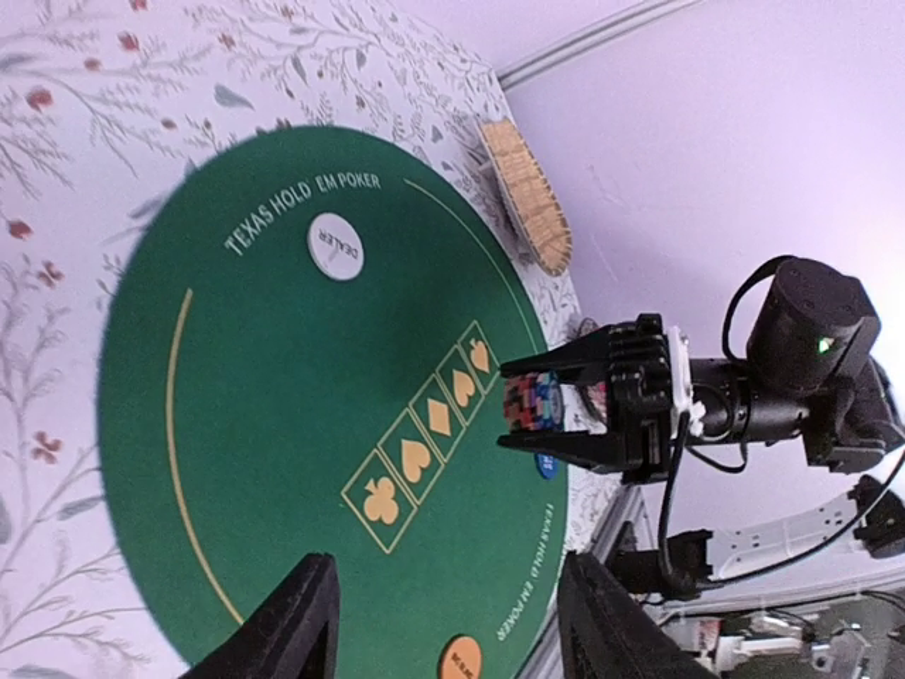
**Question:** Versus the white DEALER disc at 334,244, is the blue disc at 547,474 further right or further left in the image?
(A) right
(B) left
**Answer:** A

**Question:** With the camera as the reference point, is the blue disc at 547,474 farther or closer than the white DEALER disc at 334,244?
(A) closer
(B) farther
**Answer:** B

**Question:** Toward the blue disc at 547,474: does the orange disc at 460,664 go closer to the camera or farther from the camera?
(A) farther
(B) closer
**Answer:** A

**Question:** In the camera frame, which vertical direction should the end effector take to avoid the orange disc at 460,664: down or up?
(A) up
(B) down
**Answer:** A

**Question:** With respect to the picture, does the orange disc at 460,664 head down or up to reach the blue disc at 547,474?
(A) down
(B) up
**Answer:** B

